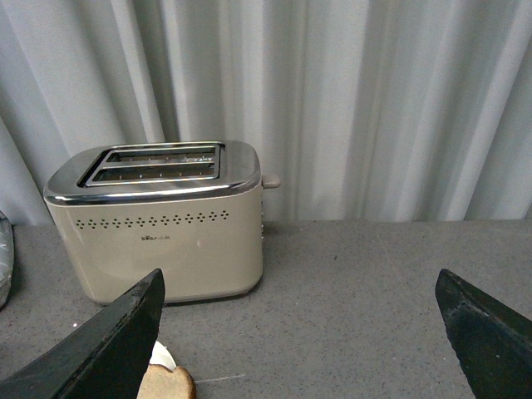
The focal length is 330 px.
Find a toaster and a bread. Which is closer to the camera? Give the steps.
Toaster: at (170, 207), depth ≈ 36.1 cm
Bread: at (161, 382), depth ≈ 32.8 cm
Comparison: 32.8 < 36.1
Closer: bread
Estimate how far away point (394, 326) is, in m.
0.42
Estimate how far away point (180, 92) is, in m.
0.52
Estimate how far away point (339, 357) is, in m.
0.38
